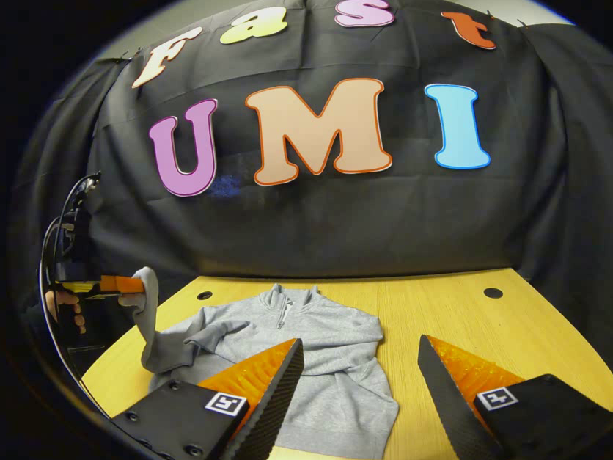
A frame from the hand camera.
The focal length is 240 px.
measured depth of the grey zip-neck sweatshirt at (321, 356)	36.5 centimeters
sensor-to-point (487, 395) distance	4.7 centimeters
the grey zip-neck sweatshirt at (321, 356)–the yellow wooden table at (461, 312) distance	34.0 centimeters
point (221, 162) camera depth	64.2 centimeters
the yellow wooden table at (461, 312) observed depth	42.2 centimeters
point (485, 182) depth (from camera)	52.7 centimeters
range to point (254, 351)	41.2 centimeters
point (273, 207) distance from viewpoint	67.9 centimeters
